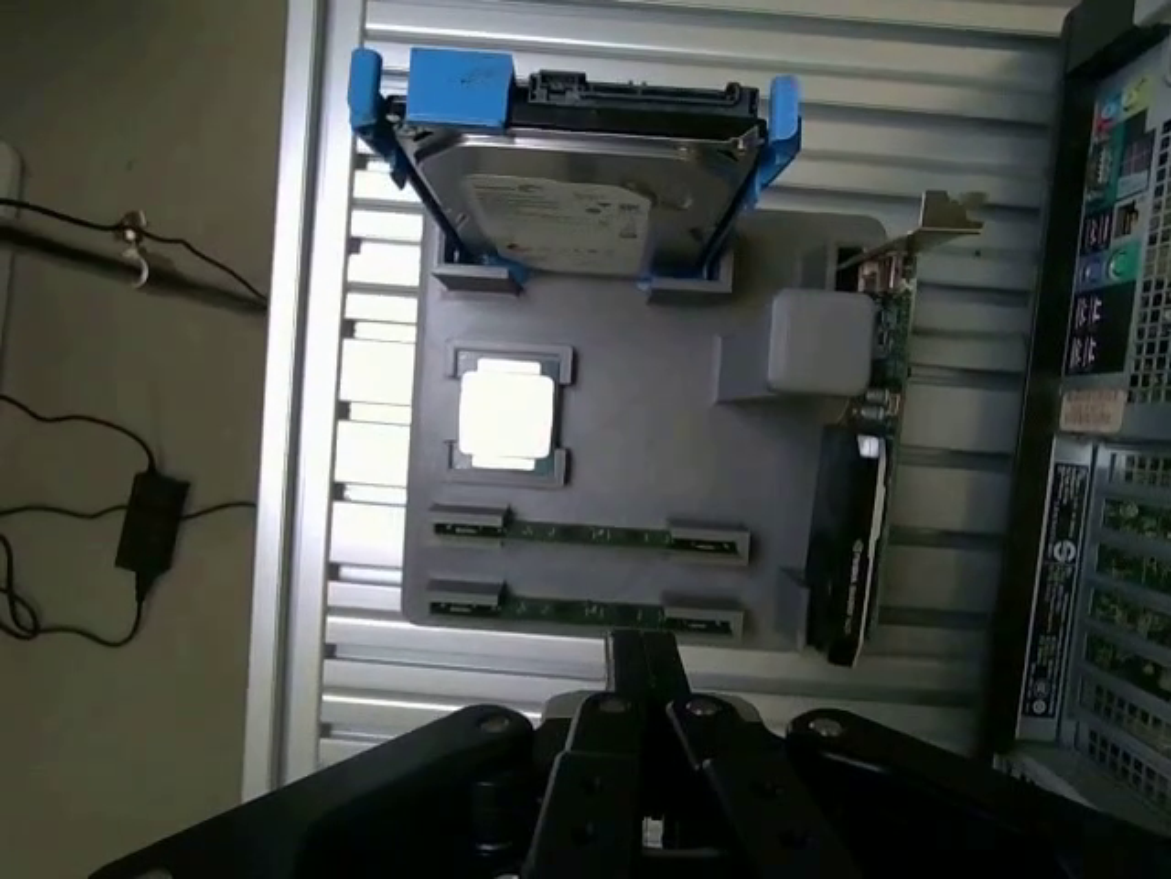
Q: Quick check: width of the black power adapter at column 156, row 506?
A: About 9.0 centimetres.
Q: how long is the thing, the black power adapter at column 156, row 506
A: That's around 20.5 centimetres.
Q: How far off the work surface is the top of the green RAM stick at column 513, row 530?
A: It reaches 3.2 centimetres.
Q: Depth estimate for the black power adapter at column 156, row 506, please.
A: That's 118.9 centimetres.
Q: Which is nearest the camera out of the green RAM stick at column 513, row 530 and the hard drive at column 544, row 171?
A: It looks like the hard drive is nearer.
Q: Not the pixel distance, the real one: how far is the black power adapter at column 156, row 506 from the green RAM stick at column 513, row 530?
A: I'd say 109.7 centimetres.
